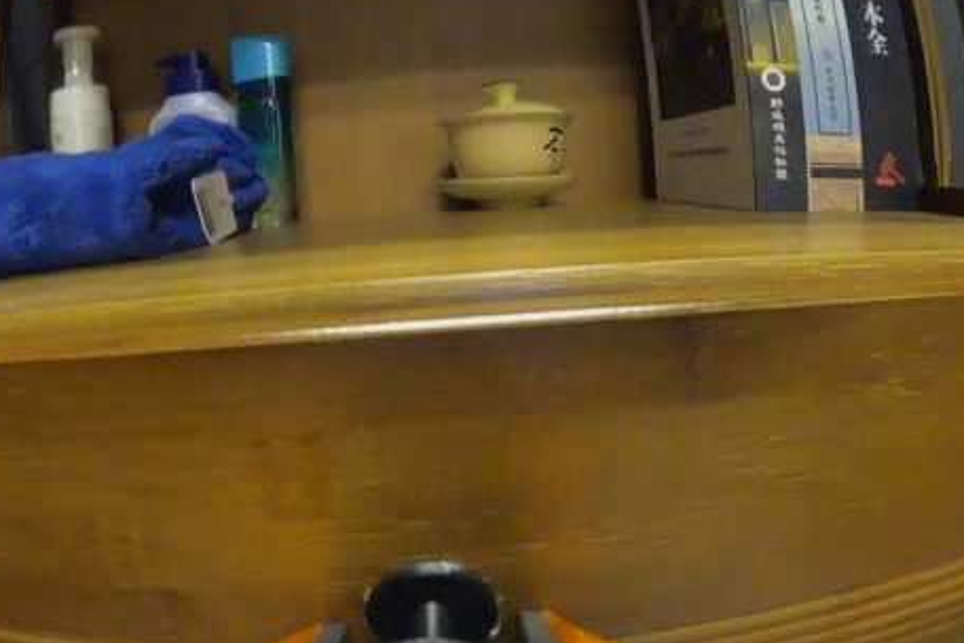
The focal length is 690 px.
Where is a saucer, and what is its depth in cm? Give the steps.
Pixel: (485, 189)
Edge pixels: (447, 193), (563, 189)
Span in pixels = √((563 - 447)² + (193 - 189)²) = 116 px
Physical span ≈ 7.3 cm
Distance from the camera = focal length × physical span / span in pixels = 690 × 7.3 / 116 = 43.4 cm
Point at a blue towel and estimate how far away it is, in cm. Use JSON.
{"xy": [5, 216], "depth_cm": 24.9}
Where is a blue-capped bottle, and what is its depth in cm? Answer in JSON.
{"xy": [258, 58], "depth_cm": 41.6}
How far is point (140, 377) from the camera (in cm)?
13.7
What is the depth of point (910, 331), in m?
0.14
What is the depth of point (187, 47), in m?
0.47
